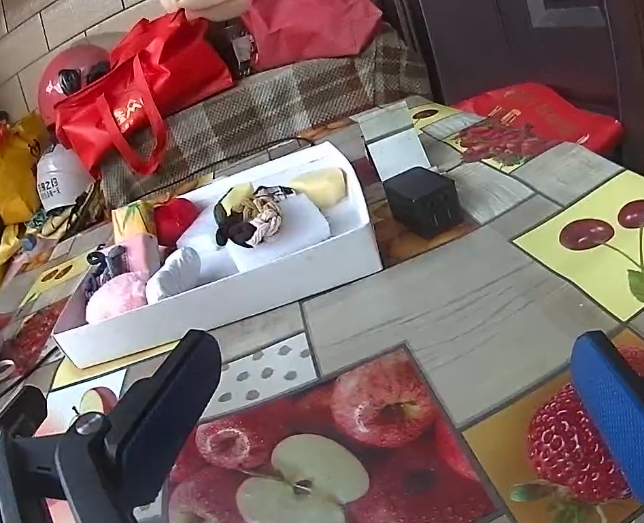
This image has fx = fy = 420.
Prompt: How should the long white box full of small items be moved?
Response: Keep it level so nothing spills

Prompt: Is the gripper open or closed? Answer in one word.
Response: Open

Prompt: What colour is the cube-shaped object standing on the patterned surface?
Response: The cube-shaped object is black.

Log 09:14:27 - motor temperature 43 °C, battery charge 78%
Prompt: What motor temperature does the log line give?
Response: 43 °C

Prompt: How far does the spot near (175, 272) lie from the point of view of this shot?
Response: 34.7cm

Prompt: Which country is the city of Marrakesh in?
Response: Morocco

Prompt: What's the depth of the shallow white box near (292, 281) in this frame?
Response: 30.5cm

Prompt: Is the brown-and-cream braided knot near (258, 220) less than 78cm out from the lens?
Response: yes

